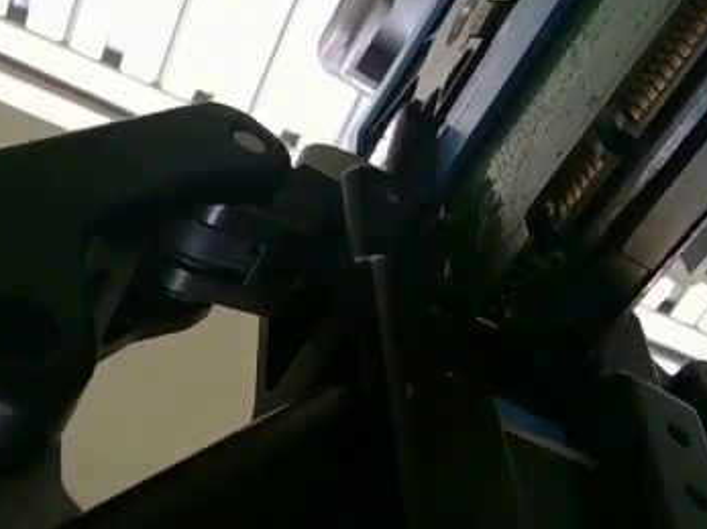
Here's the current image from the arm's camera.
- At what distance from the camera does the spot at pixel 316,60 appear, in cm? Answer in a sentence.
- Relative to the camera, the spot at pixel 316,60 sits at a depth of 33.7 centimeters.
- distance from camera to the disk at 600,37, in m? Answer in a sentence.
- The disk at 600,37 has a depth from the camera of 0.102 meters.
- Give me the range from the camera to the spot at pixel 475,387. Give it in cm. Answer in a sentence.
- Seen from the camera, the spot at pixel 475,387 lies at a depth of 8.3 centimeters.
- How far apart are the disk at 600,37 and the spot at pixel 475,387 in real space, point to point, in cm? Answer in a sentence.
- The disk at 600,37 and the spot at pixel 475,387 sit about 5.1 centimeters from each other.
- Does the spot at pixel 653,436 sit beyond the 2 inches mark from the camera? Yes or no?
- Yes
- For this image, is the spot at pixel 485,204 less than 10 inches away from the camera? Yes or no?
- Yes
